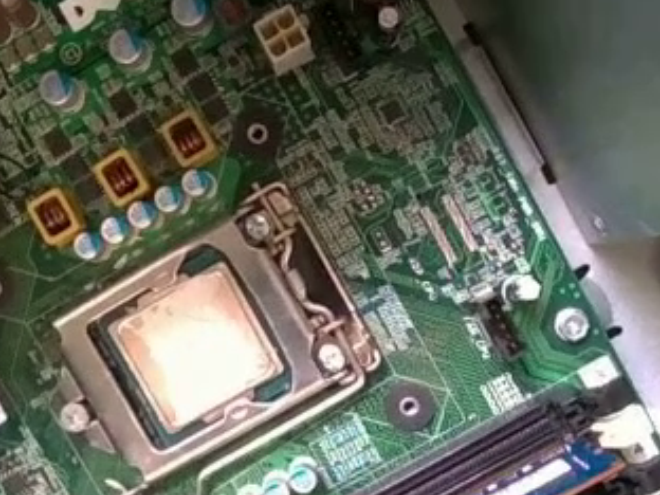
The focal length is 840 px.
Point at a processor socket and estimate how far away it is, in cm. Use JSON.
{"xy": [235, 337], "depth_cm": 19.9}
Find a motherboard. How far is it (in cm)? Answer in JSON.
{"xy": [163, 316], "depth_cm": 19.9}
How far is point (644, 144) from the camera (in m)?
0.150
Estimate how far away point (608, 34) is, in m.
0.142
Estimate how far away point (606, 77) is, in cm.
15.1
